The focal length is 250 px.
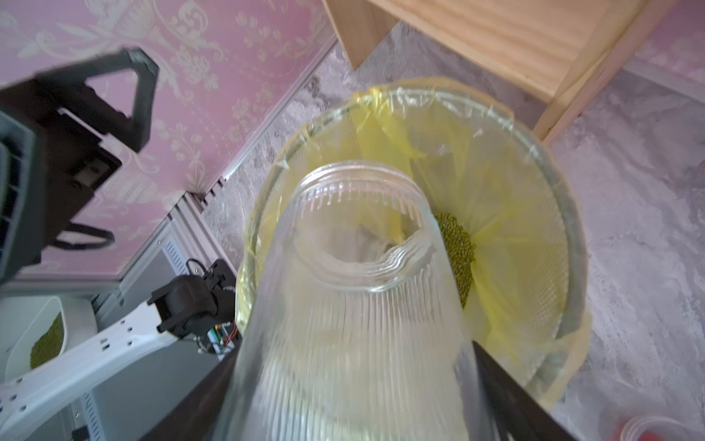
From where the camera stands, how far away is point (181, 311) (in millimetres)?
379

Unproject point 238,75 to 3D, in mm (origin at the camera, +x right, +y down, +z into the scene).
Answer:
(-256, -295, 553)

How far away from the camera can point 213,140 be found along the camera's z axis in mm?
606

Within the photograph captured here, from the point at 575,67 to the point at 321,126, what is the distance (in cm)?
19.1

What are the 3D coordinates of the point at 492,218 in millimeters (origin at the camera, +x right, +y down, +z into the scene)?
(137, 2, 242)

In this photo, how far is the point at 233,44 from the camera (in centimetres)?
51.0

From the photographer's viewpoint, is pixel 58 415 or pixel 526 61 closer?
pixel 526 61

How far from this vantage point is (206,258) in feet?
1.88

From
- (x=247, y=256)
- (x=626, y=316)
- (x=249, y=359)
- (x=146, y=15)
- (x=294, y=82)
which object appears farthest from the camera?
(x=294, y=82)

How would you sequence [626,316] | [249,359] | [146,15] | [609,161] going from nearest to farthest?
[249,359], [626,316], [609,161], [146,15]

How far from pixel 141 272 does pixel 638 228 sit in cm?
98.6

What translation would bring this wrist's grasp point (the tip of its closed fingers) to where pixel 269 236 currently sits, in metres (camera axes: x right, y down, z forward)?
(-0.073, -0.034, 0.118)

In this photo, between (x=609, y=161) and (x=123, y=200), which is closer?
(x=609, y=161)

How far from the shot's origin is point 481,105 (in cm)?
16.8

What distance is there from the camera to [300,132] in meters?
0.21

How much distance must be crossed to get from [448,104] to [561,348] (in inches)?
6.04

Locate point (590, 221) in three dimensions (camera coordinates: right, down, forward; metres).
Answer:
(0.344, 0.006, 0.357)

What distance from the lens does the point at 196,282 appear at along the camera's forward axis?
41.6 centimetres

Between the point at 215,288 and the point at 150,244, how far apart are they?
27.4cm

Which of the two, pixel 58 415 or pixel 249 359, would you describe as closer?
pixel 249 359

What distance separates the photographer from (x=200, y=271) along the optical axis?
0.57 metres

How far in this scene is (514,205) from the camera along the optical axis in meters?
0.19

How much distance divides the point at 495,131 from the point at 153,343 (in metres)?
0.49

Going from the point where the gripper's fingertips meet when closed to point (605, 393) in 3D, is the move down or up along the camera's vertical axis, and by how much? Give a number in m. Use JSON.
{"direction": "down", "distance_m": 0.161}

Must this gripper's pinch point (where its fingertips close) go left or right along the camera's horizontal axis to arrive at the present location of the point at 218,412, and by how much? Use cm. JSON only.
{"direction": "left", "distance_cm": 4.0}

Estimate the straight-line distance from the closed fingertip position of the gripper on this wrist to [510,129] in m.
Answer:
0.16

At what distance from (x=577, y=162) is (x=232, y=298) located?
64.4 cm
